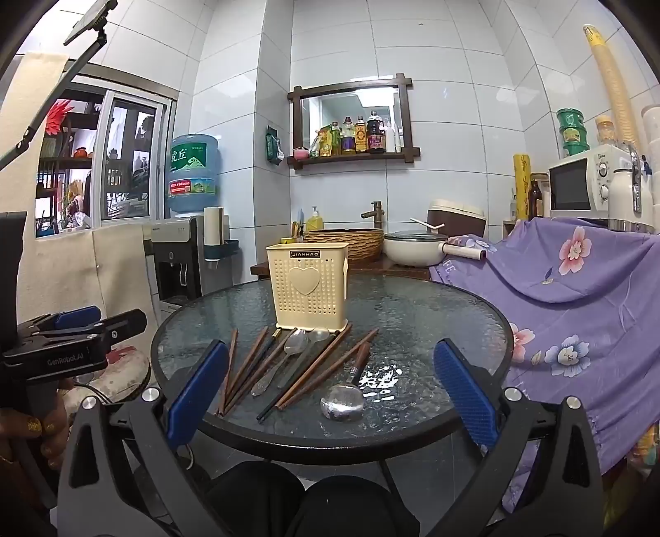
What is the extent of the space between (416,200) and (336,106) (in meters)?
0.762

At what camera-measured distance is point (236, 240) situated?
3.851 feet

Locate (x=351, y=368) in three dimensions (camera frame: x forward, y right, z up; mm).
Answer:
(332, 30, -140)

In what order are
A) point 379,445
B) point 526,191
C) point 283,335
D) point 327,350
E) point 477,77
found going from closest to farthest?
1. point 379,445
2. point 327,350
3. point 283,335
4. point 526,191
5. point 477,77

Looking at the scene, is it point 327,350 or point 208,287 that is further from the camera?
point 208,287

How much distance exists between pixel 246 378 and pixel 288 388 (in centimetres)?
6.6

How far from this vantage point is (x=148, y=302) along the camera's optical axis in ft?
3.478

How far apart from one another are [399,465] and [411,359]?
28.84 inches

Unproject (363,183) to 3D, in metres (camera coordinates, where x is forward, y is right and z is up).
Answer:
(1.403, 0.193, 0.481)

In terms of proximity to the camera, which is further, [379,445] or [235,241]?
[235,241]

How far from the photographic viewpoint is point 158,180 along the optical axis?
111.3 cm

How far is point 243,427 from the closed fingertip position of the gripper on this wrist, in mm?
185

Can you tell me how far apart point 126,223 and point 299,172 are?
105.5 cm

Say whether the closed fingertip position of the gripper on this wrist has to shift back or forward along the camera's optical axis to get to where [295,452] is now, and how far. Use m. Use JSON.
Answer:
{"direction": "forward", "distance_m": 0.062}

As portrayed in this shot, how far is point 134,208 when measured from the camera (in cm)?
101.2

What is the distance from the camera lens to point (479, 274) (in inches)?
31.78

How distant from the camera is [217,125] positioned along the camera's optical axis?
115.9cm

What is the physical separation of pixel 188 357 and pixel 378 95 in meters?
1.585

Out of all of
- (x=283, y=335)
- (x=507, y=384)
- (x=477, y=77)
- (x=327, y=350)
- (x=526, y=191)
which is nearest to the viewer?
(x=327, y=350)

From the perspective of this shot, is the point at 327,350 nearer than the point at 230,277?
Yes

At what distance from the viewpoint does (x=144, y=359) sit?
511mm

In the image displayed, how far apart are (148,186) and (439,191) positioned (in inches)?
63.76

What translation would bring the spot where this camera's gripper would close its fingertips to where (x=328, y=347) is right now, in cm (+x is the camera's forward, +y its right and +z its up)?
(25.7, -0.3, -9.0)

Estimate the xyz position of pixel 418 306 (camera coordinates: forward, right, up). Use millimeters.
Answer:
(570, 208, -93)

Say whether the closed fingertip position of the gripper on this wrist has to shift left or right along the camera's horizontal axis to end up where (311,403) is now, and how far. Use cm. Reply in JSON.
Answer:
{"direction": "left", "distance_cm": 2.3}

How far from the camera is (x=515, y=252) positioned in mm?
836

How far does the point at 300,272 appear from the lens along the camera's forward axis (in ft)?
1.447
